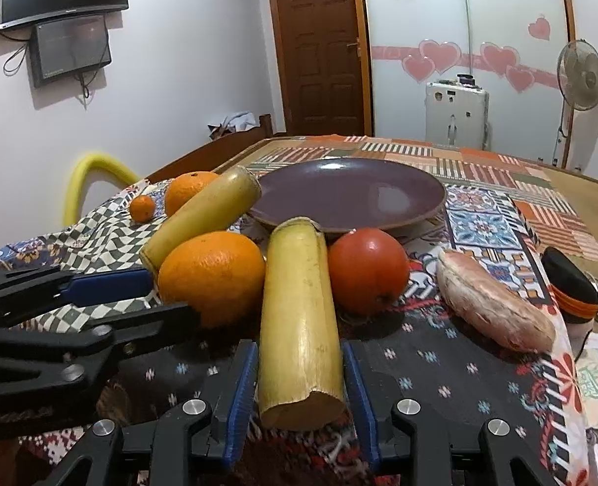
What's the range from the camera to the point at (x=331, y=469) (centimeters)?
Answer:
about 10.0 cm
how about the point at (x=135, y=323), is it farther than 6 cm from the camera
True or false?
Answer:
true
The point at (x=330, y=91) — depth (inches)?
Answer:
about 101.4 in
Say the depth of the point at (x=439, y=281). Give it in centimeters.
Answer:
about 17.9 cm
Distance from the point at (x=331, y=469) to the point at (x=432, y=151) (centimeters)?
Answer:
about 123.3 cm
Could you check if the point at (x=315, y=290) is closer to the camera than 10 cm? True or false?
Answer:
false
